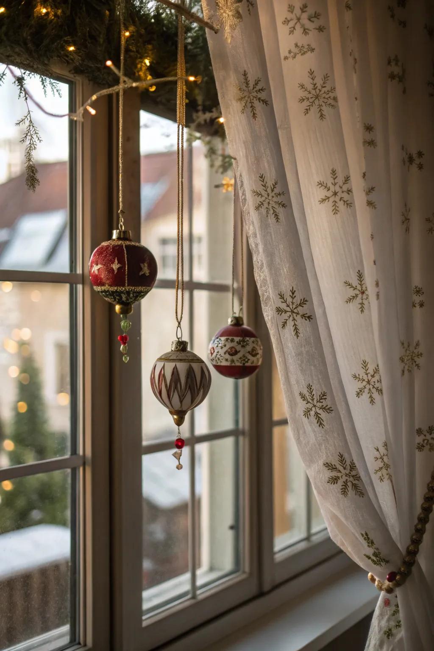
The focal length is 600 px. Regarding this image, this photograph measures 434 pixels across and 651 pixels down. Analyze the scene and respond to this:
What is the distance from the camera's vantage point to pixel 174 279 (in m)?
1.52

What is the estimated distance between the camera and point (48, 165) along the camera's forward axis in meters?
1.25

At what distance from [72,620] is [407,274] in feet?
3.43

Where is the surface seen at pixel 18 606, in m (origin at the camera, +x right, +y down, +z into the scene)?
(-0.40, 0.56, 1.20)

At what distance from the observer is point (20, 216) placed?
1.20m

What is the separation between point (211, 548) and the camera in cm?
172

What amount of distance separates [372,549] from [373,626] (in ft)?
0.67

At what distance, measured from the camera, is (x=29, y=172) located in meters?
1.07

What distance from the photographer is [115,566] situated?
1318mm

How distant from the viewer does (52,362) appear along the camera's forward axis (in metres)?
1.28

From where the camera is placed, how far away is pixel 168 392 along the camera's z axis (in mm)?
1021

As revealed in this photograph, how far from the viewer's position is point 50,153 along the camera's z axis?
4.12 ft

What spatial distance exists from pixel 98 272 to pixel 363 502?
657 mm

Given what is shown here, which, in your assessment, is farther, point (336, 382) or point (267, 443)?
point (267, 443)

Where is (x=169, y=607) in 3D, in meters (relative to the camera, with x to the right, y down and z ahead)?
(-0.12, 0.69, 1.47)

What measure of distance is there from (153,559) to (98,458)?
1.22 ft

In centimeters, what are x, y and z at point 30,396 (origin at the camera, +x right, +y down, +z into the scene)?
(-38, 15, 124)

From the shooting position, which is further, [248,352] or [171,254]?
[171,254]

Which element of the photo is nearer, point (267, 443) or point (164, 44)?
point (164, 44)

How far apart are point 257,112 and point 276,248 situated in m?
0.26

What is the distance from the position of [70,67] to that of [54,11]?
0.14 meters
